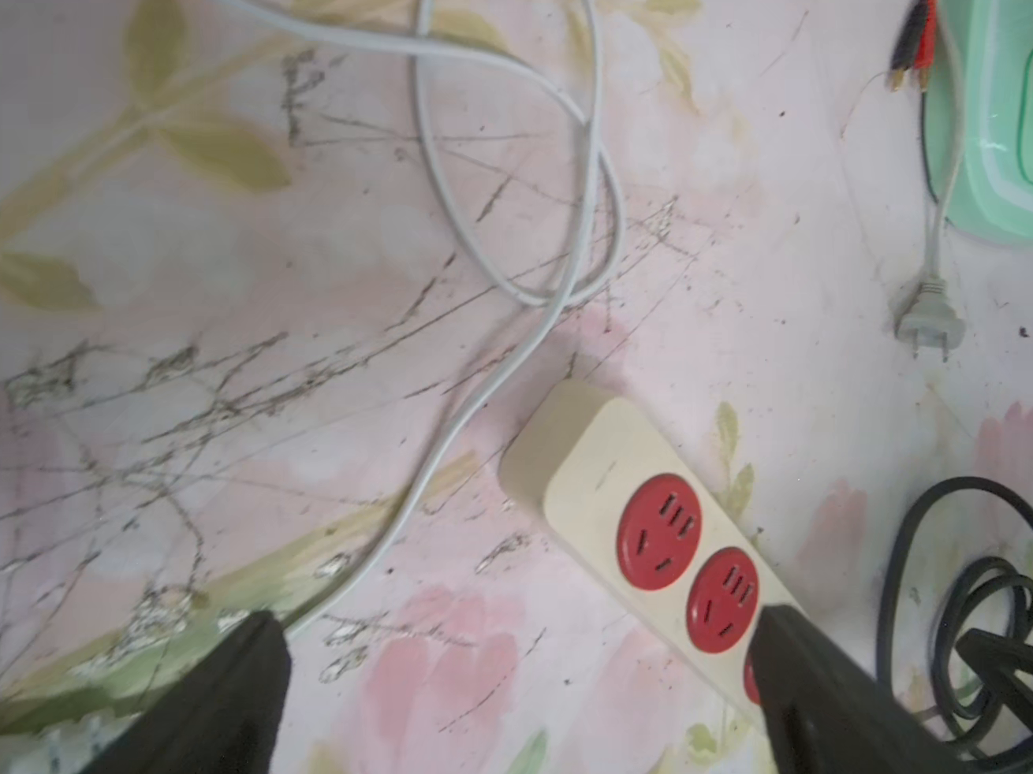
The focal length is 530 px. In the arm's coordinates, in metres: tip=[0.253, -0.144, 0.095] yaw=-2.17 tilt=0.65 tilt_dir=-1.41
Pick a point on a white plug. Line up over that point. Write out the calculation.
White plug: pixel (931, 323)
Spot straight below the gripper: (399, 502)
Error right in the picture ≈ 0.283 m
Error up in the picture ≈ 0.049 m
Picture right, in the arm's axes = (cos(yaw), sin(yaw)) = (cos(-2.17), sin(-2.17)) = (-0.564, -0.826)
Picture up, in the arm's axes = (-sin(yaw), cos(yaw)) = (0.826, -0.564)
Move = error right * picture right + error up * picture up = 0.283 * (-0.564, -0.826) + 0.049 * (0.826, -0.564) = (-0.119, -0.261) m
Goal = tip + move = (0.253, -0.144) + (-0.119, -0.261) = (0.134, -0.405) m
Distance to move = sqrt((-0.119)^2 + (-0.261)^2) = 0.287 m
Already lined up (within 0.02 m)? 0.287 >= 0.02, so no
